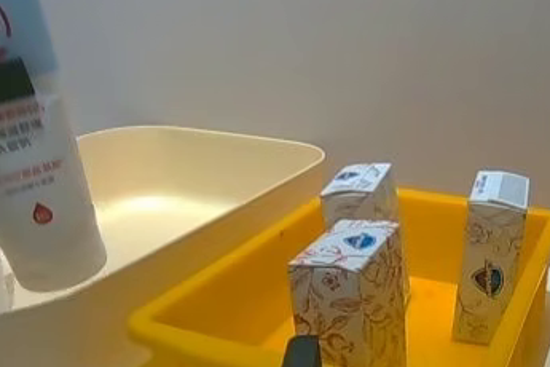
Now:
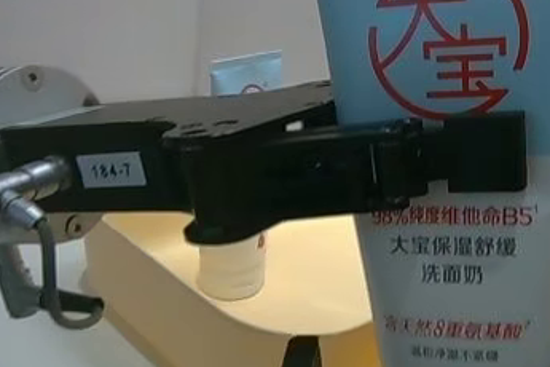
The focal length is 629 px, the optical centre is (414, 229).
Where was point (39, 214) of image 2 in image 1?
out of view
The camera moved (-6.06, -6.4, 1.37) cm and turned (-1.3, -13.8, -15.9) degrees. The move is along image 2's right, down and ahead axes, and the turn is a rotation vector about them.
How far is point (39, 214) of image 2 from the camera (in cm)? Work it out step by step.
Match in image 1: out of view, so can't triangulate
Depth by eye ≈ 15.1 cm
